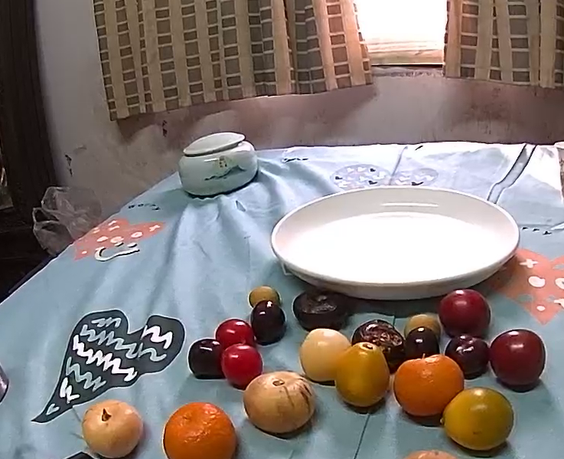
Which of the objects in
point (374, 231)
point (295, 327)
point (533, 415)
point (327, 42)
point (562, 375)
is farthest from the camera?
point (327, 42)

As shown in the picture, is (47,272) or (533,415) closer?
(533,415)

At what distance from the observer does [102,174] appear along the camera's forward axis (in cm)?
173.7

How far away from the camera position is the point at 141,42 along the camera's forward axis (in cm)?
140.3

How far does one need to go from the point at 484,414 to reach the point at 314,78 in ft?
3.780

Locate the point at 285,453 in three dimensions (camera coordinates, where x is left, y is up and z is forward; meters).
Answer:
(0.001, -0.135, 0.265)

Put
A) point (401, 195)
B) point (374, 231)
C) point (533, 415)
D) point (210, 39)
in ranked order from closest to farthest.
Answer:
point (533, 415) < point (374, 231) < point (401, 195) < point (210, 39)

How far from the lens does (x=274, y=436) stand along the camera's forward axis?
0.283m

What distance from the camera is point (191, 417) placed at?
0.267 metres

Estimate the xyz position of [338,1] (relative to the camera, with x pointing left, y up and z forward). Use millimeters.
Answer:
(-126, 641, 1197)

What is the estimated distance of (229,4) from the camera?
1.247 metres

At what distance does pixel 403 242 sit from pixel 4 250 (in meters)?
1.764

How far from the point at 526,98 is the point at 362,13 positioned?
52.2 cm

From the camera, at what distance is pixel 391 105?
1.326m

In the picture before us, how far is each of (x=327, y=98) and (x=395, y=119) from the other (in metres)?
0.209

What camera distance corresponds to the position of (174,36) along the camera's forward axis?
139.2cm

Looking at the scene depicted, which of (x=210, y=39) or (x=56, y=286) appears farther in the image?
(x=210, y=39)

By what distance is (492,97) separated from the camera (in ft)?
3.979

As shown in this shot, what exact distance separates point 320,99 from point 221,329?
44.57 inches

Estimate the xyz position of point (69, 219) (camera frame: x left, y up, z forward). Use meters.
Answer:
(0.647, 0.060, 1.336)

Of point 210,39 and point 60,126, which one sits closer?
point 210,39

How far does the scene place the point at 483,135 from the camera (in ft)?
4.135

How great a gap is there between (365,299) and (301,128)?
110.2 centimetres
